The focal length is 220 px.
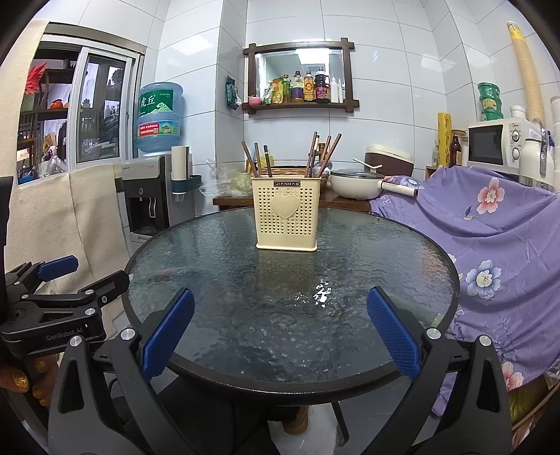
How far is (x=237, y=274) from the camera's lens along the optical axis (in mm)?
373

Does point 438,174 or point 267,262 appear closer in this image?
point 267,262

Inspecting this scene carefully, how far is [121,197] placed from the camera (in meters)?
0.966

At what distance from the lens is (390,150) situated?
1.059 meters

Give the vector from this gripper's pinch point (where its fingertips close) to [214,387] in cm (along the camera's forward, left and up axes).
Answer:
(3.1, 6.5, -12.2)

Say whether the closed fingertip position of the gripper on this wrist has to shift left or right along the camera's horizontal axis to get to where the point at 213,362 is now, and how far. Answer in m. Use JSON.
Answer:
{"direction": "left", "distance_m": 0.071}

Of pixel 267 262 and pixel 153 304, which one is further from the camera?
pixel 267 262

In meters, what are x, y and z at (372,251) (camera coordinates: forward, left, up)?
(0.450, -0.209, -0.058)

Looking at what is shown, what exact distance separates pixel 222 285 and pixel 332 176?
0.832 m

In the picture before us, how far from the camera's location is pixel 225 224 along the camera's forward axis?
66.0cm

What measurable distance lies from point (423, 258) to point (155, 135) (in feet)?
3.907

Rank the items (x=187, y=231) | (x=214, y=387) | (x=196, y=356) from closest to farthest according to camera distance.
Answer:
1. (x=214, y=387)
2. (x=196, y=356)
3. (x=187, y=231)

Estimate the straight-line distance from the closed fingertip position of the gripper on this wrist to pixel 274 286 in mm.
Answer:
217

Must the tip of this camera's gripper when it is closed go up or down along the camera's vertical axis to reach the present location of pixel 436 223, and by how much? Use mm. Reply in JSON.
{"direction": "up", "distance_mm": 45}

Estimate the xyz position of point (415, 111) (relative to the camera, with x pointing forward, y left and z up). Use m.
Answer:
(1.096, -0.928, 0.781)

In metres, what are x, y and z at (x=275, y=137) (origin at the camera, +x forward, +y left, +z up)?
(1.383, 0.024, 0.599)

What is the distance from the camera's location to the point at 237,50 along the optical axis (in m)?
1.113

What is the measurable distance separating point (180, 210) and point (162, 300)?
0.888 meters

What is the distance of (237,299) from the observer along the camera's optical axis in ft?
0.993

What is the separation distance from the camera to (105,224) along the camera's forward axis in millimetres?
876

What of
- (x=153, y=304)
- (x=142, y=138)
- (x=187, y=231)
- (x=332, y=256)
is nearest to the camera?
(x=153, y=304)

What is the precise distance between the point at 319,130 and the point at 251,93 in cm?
54.3

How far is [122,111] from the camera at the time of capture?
0.881 m

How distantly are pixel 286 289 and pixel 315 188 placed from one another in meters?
0.202

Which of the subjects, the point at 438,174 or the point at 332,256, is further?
the point at 438,174

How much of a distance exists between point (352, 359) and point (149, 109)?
48.21 inches

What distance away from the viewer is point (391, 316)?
3.41 inches
